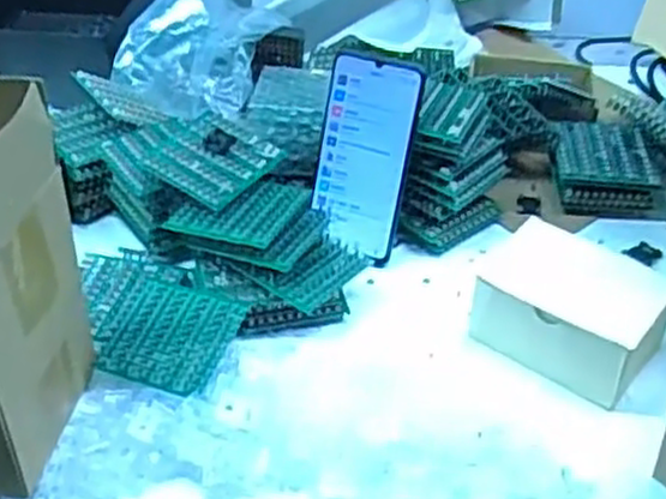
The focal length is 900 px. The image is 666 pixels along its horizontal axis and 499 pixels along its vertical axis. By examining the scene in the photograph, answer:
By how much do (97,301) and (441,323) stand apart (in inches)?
10.31

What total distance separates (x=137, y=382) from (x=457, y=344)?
0.779 feet

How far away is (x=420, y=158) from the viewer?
2.412 ft

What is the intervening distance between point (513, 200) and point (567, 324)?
0.728ft

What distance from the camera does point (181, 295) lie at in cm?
66.7

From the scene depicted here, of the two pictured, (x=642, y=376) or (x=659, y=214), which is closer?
(x=642, y=376)

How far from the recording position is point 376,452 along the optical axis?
1.901 feet

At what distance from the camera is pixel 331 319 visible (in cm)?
68.4

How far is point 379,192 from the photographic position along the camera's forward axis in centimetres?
72.3

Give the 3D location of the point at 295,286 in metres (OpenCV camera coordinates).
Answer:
(-0.028, 0.027, 0.668)

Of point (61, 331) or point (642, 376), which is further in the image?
point (642, 376)

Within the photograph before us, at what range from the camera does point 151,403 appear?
1.951 feet

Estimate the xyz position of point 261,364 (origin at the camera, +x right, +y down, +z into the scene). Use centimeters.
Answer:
(-5.1, 8.1, 63.7)

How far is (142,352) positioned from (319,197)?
0.200 metres

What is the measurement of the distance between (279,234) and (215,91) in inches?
6.99

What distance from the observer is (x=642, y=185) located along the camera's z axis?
2.526 ft

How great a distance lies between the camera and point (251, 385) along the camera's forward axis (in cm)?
60.5

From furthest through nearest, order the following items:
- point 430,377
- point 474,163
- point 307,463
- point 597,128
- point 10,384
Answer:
point 597,128
point 474,163
point 430,377
point 307,463
point 10,384

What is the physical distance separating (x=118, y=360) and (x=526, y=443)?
0.285 meters

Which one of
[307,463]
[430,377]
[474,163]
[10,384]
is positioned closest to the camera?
[10,384]

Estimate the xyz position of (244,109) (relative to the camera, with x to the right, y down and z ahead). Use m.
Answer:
(-0.075, -0.118, 0.755)

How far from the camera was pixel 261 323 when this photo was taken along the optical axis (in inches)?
26.83

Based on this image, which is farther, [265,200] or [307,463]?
[265,200]
